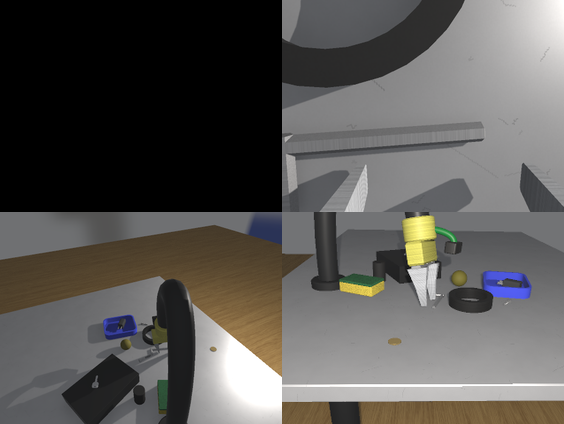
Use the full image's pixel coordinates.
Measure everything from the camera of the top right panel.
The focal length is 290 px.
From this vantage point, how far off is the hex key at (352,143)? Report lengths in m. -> 0.108 m
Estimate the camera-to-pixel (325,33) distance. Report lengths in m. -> 0.108 m
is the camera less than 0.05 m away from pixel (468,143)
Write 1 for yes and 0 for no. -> 0
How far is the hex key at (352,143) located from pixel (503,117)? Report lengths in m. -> 0.063 m
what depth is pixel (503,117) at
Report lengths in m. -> 0.123 m
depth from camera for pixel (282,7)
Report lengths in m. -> 0.105 m
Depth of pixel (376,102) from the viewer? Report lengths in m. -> 0.115 m
